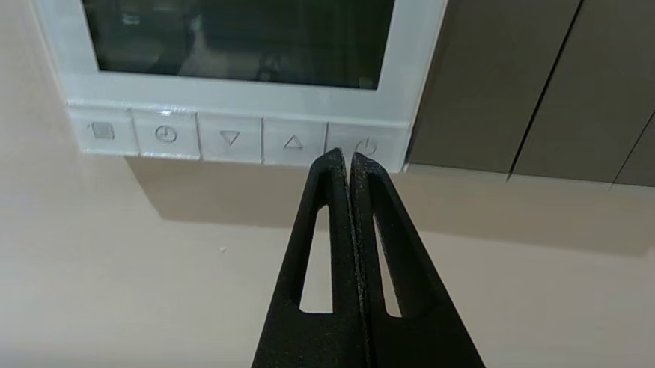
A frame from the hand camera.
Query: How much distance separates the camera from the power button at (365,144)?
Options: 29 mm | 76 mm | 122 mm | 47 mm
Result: 122 mm
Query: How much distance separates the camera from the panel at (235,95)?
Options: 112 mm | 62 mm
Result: 112 mm
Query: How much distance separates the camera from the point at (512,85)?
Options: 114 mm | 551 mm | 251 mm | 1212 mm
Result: 114 mm
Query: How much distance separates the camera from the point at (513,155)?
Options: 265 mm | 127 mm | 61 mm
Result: 127 mm
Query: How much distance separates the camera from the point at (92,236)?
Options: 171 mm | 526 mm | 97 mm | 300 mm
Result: 171 mm
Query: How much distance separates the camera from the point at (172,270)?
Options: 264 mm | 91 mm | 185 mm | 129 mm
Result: 185 mm
